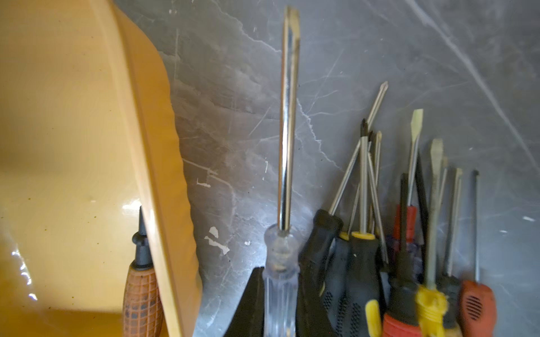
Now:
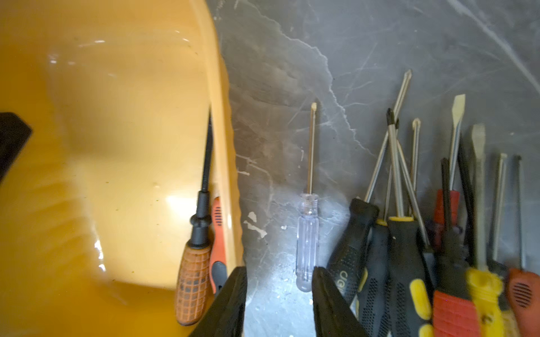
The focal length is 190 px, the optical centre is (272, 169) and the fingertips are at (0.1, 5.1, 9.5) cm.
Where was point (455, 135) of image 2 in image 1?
[413, 150]
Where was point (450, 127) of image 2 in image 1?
[409, 142]
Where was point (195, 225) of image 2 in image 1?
[138, 244]
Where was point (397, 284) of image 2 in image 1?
[353, 304]
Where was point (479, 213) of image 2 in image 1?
[432, 231]
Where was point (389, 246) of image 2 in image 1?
[348, 262]
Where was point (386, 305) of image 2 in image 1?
[339, 324]
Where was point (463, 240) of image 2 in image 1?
[418, 255]
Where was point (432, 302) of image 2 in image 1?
[382, 323]
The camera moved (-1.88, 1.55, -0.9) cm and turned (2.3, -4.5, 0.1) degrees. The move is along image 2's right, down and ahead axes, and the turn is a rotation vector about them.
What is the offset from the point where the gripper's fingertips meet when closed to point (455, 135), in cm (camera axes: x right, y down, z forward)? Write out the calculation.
Same point in image 1: (413, 150)
Lens distortion: small
Corrected for the turn = (413, 150) rotated by (-2.3, 4.5, -0.1) degrees = (437, 156)
Shift in y = 156 − 135 = 21 px
Pixels from centre = 156 − 169 = -13 px
Depth = (focal length × move down − pixels from centre × move ahead) ÷ shift = (190 × 1.55 − (-13) × (-0.9)) ÷ 21 = (294.5 − 11.7) ÷ 21 = 282.8 ÷ 21 = 13.5 cm
Right of the camera ≈ 13.0 cm
Down from the camera ≈ -2.2 cm
From the fingertips = (right, down, depth) − fingertips = (13.0, -2.2, 13.5) − (0.1, 5.1, 9.5) = (12.9, -7.3, 4.0) cm
Would the fingertips close on that exact spot? no
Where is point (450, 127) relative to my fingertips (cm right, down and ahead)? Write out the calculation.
Same point in image 1: (409, 142)
Lens distortion: small
Corrected for the turn = (409, 142) rotated by (-2.3, 4.5, -0.1) degrees = (432, 148)
Shift in y = 148 − 127 = 21 px
Pixels from centre = 148 − 169 = -21 px
Depth = (focal length × move down − pixels from centre × move ahead) ÷ shift = (190 × 1.55 − (-21) × (-0.9)) ÷ 21 = (294.5 − 18.9) ÷ 21 = 275.6 ÷ 21 = 13.1 cm
Right of the camera ≈ 12.3 cm
Down from the camera ≈ -2.7 cm
From the fingertips = (right, down, depth) − fingertips = (12.3, -2.7, 13.1) − (0.1, 5.1, 9.5) = (12.2, -7.8, 3.6) cm
Would the fingertips close on that exact spot? no
